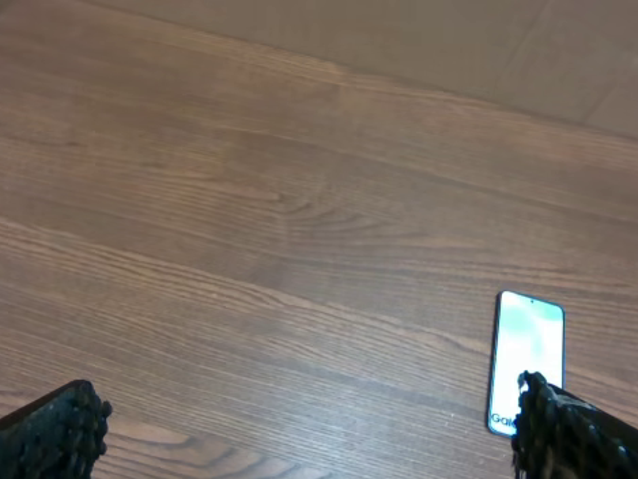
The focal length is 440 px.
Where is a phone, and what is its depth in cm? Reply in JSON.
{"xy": [528, 319], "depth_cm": 49.2}
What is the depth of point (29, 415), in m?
0.074
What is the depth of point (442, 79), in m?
0.647
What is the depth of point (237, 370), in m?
0.440
